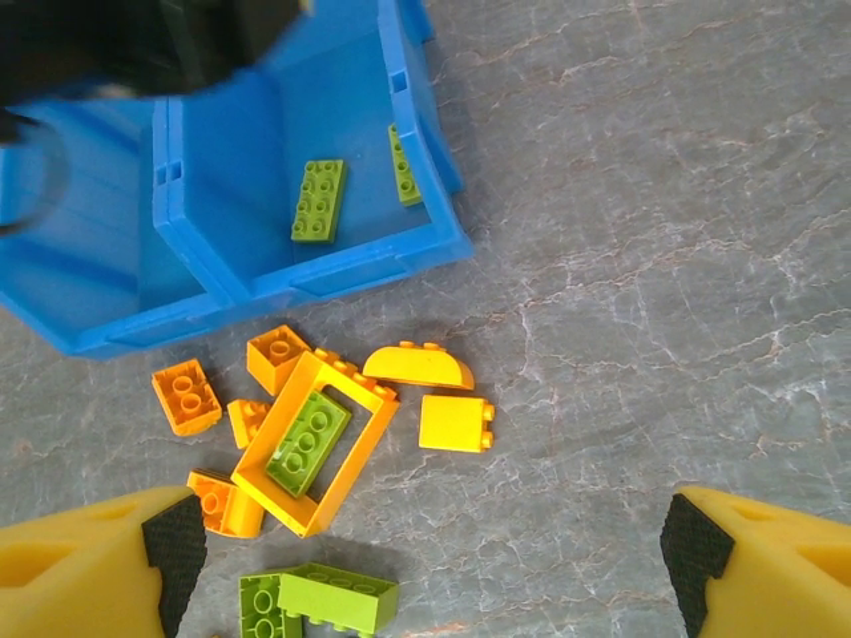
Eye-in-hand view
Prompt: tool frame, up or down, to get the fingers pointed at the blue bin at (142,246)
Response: Down.

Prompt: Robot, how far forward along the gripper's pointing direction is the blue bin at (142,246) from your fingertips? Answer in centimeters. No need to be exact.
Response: 36 cm.

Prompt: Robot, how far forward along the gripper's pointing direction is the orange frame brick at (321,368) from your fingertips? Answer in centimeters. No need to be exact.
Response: 22 cm.

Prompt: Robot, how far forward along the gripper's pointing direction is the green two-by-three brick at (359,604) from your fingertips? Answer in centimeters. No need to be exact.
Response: 12 cm.

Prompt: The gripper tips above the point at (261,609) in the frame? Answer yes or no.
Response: Yes.

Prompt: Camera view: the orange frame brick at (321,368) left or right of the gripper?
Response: Left.

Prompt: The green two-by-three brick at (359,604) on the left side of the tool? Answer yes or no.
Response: Yes.

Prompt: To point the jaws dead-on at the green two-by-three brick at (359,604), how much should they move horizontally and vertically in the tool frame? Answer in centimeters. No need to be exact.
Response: Left 4 cm and down 20 cm.

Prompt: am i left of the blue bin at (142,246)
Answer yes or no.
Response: No.

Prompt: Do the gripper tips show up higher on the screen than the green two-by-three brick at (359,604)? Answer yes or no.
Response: Yes.

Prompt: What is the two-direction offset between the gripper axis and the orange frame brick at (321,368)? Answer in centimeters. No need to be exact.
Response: Left 7 cm and down 11 cm.

